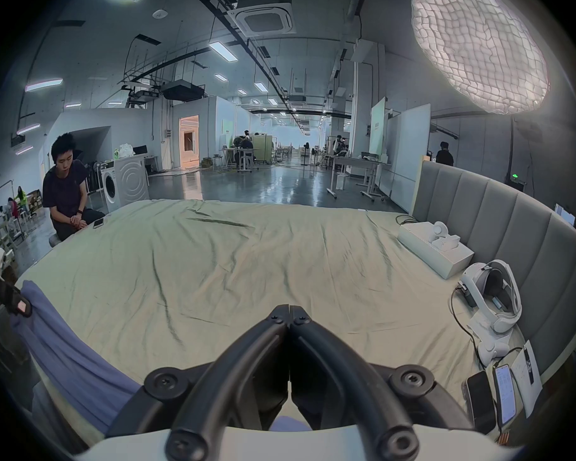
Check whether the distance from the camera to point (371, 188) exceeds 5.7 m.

No.

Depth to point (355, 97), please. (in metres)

4.59 m.

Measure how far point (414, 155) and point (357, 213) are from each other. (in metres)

2.36 m.

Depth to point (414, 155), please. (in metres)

2.22 m.

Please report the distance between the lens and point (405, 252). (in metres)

0.57 m.

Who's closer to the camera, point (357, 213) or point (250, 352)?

Point (250, 352).

